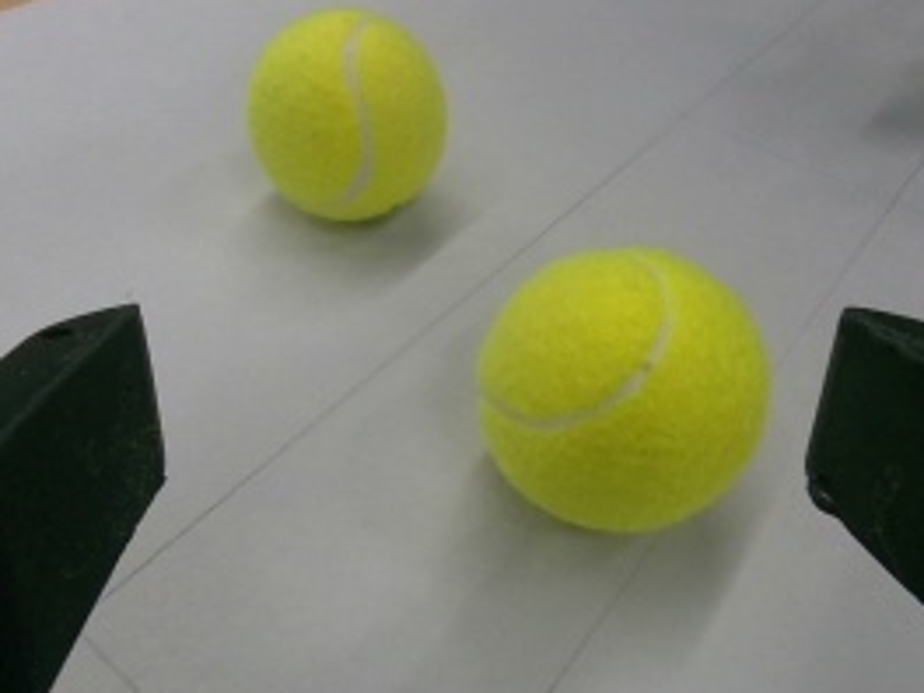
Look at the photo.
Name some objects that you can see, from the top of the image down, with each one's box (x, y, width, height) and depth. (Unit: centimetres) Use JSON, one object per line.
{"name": "yellow tennis ball", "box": [248, 10, 200, 210], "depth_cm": 22.4}
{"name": "yellow tennis ball", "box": [476, 248, 294, 284], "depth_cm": 14.9}

